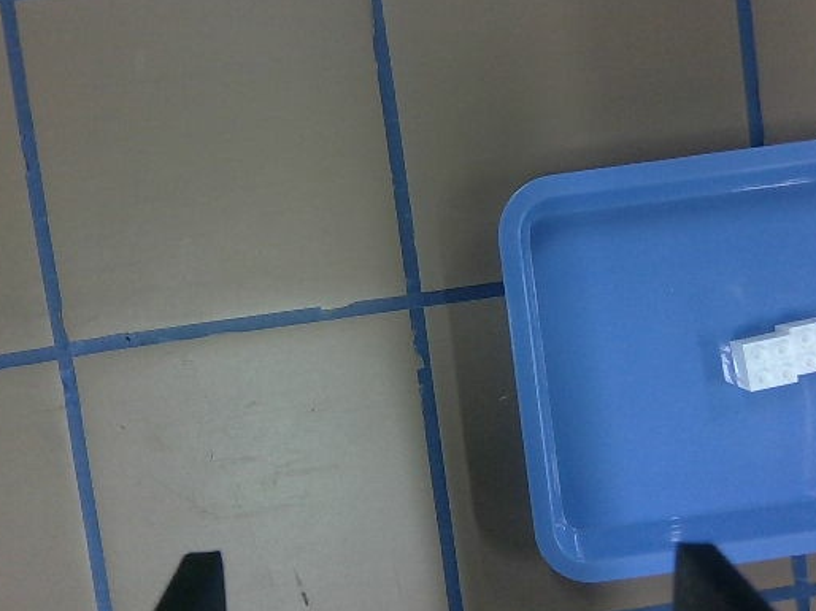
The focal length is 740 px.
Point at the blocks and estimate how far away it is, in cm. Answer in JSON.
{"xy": [785, 356], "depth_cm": 47.6}
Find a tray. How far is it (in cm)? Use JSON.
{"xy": [523, 392], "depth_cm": 47.0}
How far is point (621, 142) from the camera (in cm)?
49.2
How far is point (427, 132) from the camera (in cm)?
49.2
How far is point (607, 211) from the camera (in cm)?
49.3
